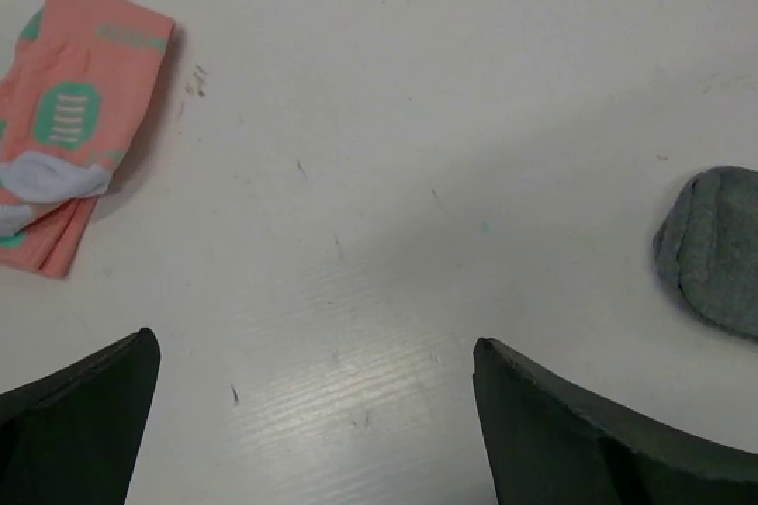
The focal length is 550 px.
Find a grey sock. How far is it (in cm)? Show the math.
Pixel: (720, 244)
Opposite edges: (720, 168), (720, 327)
Apparent size = 327 - 168 = 159 px
Actual size: about 8.2 cm
Depth = focal length * actual size / apparent size = 550 * 8.2 / 159 = 28.4 cm
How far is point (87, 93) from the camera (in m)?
0.367
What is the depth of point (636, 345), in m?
0.286
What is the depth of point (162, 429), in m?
0.328
